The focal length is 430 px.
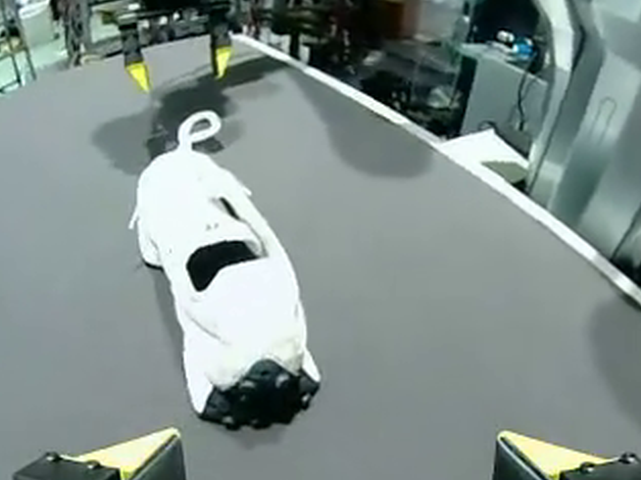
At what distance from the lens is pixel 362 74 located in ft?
9.379

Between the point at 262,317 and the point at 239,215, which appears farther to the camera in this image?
the point at 239,215

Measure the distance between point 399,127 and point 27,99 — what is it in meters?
0.744

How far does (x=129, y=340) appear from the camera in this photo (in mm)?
320

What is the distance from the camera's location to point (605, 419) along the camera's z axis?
0.922ft

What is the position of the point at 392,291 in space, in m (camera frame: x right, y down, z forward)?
(0.064, 0.045, 0.378)

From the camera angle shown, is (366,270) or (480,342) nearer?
(480,342)

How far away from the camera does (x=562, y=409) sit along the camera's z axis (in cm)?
29.0

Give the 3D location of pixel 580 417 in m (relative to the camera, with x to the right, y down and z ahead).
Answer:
(0.211, 0.141, 0.283)

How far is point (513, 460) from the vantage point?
8.1 centimetres

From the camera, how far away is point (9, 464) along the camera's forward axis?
0.224 m

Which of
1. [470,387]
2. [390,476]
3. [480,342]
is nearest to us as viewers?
[390,476]

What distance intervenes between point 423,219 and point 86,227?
14.48 inches

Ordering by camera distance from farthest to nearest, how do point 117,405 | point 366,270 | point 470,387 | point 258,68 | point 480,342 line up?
point 258,68
point 366,270
point 480,342
point 470,387
point 117,405

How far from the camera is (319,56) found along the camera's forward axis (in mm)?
3094

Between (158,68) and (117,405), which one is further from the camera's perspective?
(158,68)

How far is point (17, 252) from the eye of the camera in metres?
0.387

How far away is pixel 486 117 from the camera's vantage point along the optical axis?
50.78 inches

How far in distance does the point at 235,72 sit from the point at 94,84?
0.290m

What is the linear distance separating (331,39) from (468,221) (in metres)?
2.921

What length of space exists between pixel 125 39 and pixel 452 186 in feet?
1.420

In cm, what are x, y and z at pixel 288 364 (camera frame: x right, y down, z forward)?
(-1.9, 7.0, 23.9)

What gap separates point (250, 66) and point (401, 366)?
705 mm
